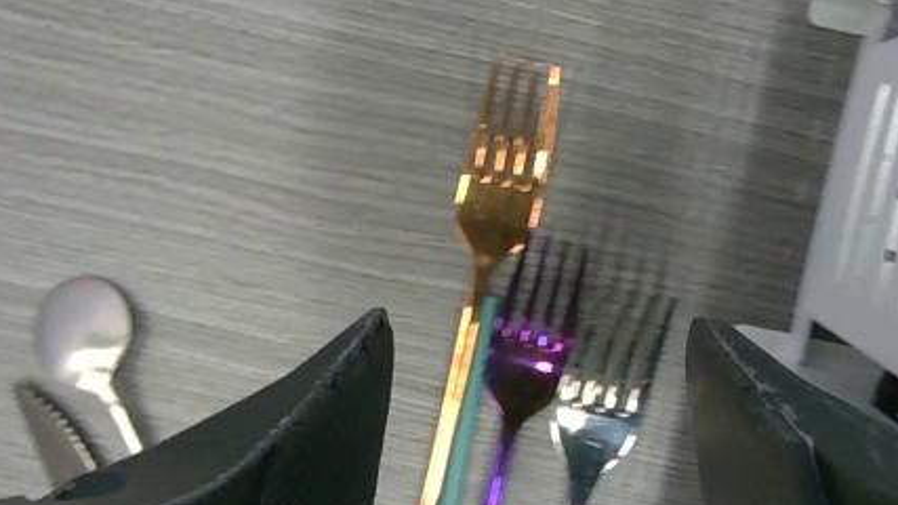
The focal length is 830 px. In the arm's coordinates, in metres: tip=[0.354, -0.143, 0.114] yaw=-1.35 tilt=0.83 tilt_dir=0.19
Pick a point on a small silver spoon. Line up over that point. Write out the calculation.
Small silver spoon: pixel (83, 331)
Where the gripper would land: (538, 280)
Offset right in the picture: about -0.136 m
Offset up in the picture: about -0.015 m
Picture right, in the arm's axes = (cos(yaw), sin(yaw)) = (cos(-1.35), sin(-1.35)) = (0.219, -0.976)
Picture up, in the arm's axes = (-sin(yaw), cos(yaw)) = (0.976, 0.219)
Move = offset right * picture right + offset up * picture up = -0.136 * (0.219, -0.976) + (-0.015) * (0.976, 0.219) = (-0.044, 0.129) m
Goal = tip + move = (0.354, -0.143) + (-0.044, 0.129) = (0.310, -0.014) m
Length of the move = sqrt((-0.044)^2 + 0.129^2) = 0.136 m
Lined up before moving (within 0.02 m)? 0.136 >= 0.02, so no
